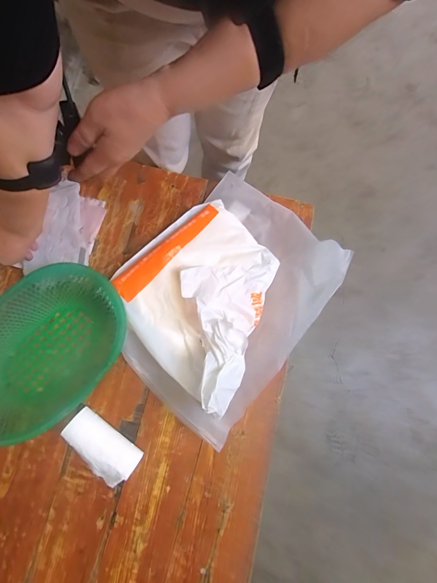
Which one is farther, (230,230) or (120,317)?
(230,230)

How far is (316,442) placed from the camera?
0.95 m

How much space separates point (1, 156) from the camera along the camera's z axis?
0.920 feet

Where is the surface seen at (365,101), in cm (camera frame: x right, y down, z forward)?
(51.9, -67.4, 118.4)

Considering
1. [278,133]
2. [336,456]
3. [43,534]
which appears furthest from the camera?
[278,133]

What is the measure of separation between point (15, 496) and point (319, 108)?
52.44 inches

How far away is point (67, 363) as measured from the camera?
52.2 cm

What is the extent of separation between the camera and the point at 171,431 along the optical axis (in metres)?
0.52

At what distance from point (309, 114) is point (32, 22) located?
845mm

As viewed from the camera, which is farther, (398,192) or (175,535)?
(398,192)

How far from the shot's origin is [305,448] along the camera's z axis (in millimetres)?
954

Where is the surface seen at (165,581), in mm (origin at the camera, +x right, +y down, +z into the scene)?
(-83, 450, 472)

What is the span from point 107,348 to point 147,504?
10.28 inches

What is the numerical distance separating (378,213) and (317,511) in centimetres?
97.2

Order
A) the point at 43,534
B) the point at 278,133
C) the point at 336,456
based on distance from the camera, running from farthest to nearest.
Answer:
the point at 278,133 → the point at 336,456 → the point at 43,534

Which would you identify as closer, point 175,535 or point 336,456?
point 175,535

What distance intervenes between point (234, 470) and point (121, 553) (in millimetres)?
216

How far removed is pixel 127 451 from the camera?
0.49 m

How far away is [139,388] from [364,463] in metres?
0.81

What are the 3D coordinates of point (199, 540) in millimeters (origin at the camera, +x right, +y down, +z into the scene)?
(-31, 397, 490)

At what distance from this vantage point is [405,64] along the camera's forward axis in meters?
1.23

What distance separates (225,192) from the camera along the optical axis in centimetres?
61.9

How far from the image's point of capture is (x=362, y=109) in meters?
1.18
